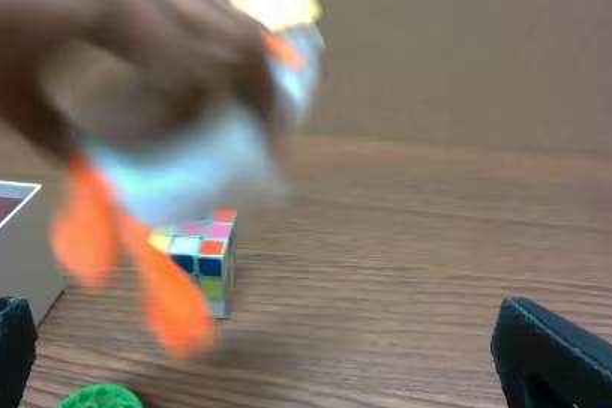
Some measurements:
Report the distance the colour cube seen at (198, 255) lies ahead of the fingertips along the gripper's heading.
Approx. 197 millimetres.
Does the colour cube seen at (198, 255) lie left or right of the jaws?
From what I can see, left.
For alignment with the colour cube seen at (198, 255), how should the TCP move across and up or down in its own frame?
You'd move 40 millimetres left and 132 millimetres down.
